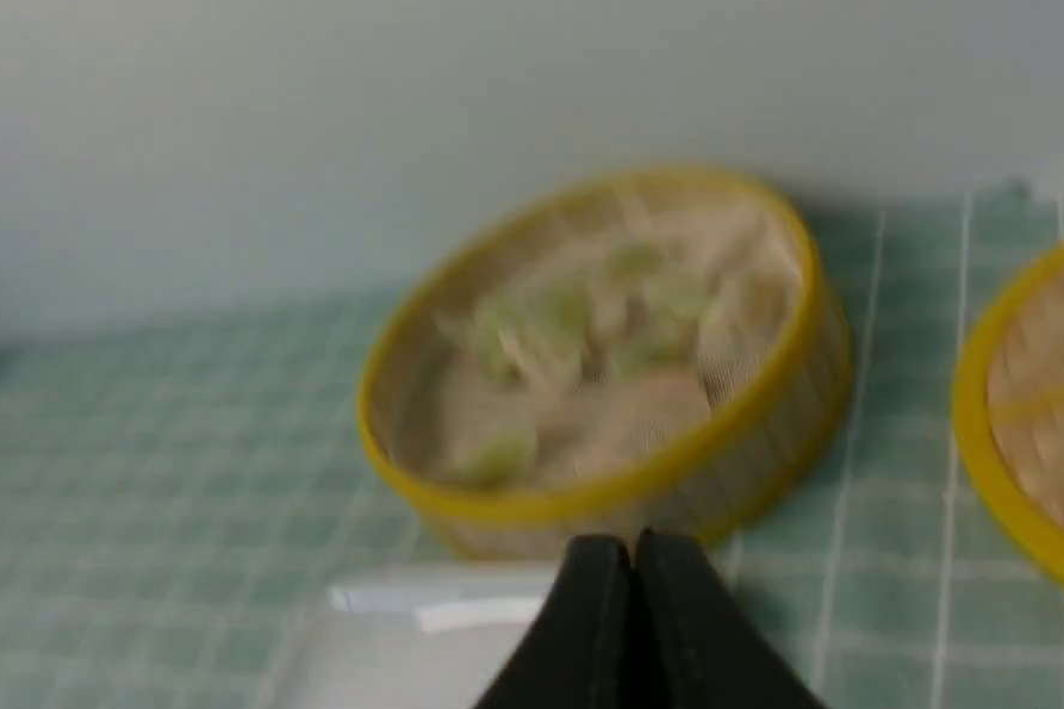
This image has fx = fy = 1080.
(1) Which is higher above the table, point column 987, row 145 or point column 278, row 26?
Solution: point column 278, row 26
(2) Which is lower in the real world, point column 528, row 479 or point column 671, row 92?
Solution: point column 528, row 479
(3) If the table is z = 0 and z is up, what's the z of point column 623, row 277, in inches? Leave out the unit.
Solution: 1.5
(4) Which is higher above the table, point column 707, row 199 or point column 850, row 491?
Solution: point column 707, row 199
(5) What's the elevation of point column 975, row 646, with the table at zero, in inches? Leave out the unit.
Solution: 0.0
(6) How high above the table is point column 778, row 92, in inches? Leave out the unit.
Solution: 3.6
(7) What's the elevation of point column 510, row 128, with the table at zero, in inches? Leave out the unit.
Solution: 4.2
